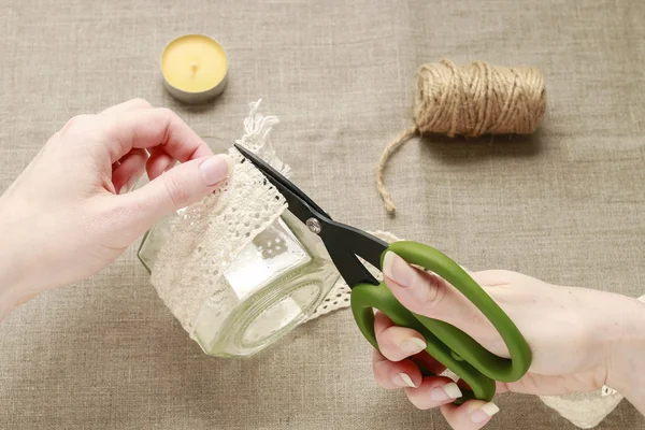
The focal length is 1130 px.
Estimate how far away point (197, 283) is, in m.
0.555
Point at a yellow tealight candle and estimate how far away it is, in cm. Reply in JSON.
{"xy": [194, 68], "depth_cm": 66.6}
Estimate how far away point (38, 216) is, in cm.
54.8
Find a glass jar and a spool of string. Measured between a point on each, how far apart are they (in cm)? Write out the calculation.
Glass jar: at (258, 287), depth ≈ 56.1 cm
Spool of string: at (471, 105), depth ≈ 64.3 cm
Offset in the image plane ≈ 15.3 cm
Depth offset = 64.3 - 56.1 = 8.2 cm
Total distance = √(offset in the image plane² + depth offset²) = √(15.3² + 8.2²) = 17.4 cm
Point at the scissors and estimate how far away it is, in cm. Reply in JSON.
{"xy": [389, 305], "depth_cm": 53.6}
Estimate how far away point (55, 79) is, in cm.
67.2
